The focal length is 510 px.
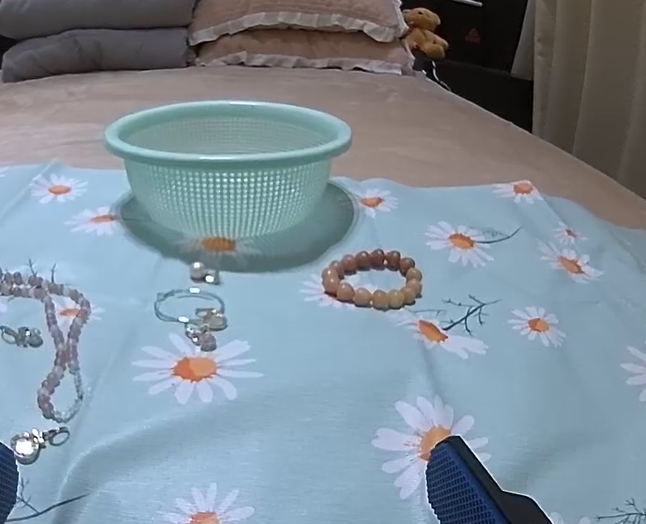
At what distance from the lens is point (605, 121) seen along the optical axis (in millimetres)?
1378

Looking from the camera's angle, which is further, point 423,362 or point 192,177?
point 192,177

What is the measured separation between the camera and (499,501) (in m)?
0.085

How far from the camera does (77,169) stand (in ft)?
1.629

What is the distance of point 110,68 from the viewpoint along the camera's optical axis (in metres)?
1.373

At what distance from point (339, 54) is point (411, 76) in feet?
0.759

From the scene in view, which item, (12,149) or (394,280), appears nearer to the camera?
(394,280)

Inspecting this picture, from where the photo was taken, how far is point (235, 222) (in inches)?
14.97

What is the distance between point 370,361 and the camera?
0.924 feet

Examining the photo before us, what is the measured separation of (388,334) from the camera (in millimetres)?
309

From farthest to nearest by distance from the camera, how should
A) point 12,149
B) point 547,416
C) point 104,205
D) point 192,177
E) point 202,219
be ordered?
1. point 12,149
2. point 104,205
3. point 202,219
4. point 192,177
5. point 547,416

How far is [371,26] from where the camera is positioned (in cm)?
145.1

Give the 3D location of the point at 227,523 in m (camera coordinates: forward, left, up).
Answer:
(0.185, 0.035, -0.106)

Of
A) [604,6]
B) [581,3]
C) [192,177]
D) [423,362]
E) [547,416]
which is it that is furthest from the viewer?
[581,3]

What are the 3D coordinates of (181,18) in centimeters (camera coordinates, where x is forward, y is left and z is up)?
(139.6, 39.8, 75.7)

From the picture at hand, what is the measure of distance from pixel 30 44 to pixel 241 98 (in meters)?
0.905

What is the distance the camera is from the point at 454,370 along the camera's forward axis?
281mm

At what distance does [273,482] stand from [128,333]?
13.0cm

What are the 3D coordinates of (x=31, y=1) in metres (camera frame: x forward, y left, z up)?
(1.232, 0.840, 0.836)

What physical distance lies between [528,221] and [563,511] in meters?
0.316

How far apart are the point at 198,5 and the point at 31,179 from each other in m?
1.247

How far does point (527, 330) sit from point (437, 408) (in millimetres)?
104

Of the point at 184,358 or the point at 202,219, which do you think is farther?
the point at 202,219
